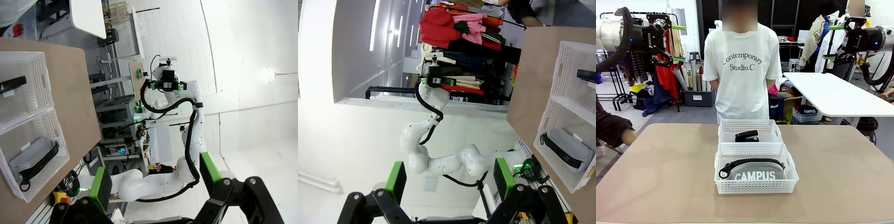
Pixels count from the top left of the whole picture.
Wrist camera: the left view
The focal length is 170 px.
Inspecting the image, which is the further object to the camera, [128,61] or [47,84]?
[128,61]

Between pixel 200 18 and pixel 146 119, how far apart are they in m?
2.967

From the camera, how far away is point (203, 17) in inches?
143.63

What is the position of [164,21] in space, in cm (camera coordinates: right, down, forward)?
(38.8, -237.8, 383.5)

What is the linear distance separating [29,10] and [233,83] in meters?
4.426

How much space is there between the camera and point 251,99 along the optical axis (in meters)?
3.962

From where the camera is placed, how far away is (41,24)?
153.3 cm

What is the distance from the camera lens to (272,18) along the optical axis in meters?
3.240

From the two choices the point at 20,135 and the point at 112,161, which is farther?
the point at 112,161

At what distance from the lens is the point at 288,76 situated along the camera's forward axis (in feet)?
11.685

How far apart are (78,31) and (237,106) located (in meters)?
4.090

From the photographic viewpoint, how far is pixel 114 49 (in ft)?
13.971

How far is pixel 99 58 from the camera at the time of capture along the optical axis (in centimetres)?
329.6

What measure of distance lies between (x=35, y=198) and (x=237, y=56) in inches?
181.14

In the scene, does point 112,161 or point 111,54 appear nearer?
point 112,161

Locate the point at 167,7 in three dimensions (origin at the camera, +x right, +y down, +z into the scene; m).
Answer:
(0.464, -2.739, 3.729)

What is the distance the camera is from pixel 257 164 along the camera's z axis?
352.6 cm

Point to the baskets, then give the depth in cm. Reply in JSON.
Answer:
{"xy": [40, 84], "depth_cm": 53.2}
